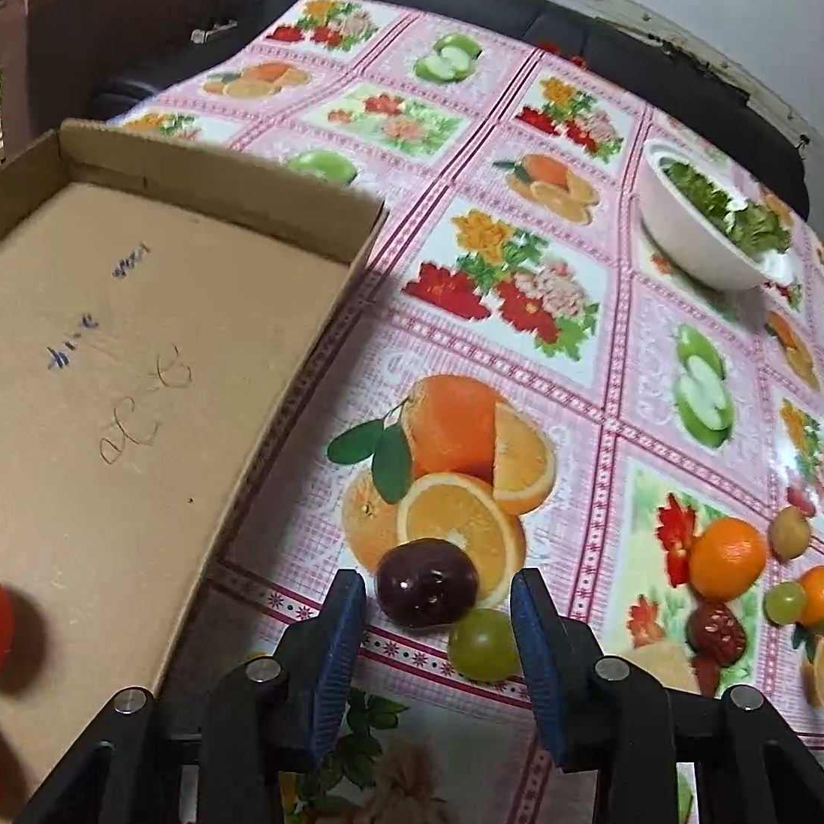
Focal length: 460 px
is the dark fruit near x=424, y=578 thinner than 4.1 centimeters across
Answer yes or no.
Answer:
yes
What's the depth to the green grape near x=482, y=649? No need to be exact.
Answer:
12 centimeters
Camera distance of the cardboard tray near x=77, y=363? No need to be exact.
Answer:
13 centimeters
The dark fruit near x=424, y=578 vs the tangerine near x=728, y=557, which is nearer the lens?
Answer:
the dark fruit
